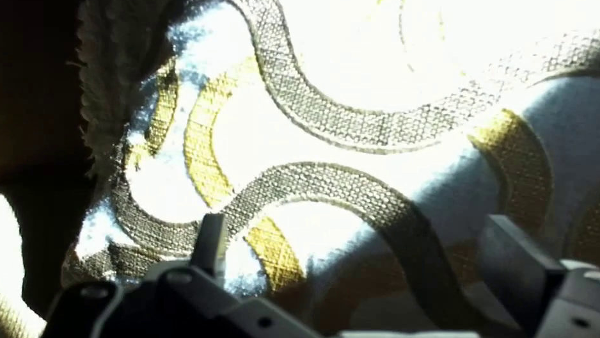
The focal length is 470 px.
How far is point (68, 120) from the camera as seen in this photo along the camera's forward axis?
475 mm

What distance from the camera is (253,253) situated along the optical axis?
24.9 centimetres

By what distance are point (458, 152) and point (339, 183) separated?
57 millimetres

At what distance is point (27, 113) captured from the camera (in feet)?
1.536

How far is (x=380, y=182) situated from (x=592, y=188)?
90mm

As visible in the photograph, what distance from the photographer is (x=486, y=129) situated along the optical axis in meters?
0.222

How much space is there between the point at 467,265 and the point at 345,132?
8.5 centimetres

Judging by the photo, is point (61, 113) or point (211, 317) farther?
point (61, 113)

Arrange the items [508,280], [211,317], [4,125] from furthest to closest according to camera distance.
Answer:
1. [4,125]
2. [508,280]
3. [211,317]

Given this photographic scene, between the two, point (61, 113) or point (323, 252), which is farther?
point (61, 113)

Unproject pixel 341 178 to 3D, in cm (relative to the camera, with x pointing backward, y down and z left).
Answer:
(-23.7, 0.5, -2.0)

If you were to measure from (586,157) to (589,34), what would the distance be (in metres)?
0.052

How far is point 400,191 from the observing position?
0.229 meters

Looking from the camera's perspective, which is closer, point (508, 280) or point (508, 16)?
point (508, 280)

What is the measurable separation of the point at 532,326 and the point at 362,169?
0.114 meters

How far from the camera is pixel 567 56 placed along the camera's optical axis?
0.214 m

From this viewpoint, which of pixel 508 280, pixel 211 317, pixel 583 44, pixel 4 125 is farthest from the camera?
pixel 4 125

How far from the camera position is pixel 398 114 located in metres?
0.232

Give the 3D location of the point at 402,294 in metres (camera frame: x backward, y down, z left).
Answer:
(-0.237, 0.063, -0.051)

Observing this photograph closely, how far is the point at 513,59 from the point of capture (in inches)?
8.66

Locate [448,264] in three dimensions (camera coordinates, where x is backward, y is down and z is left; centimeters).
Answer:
(-22.9, 4.6, -7.0)

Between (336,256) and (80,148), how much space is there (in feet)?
1.175

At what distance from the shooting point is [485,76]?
0.224 metres
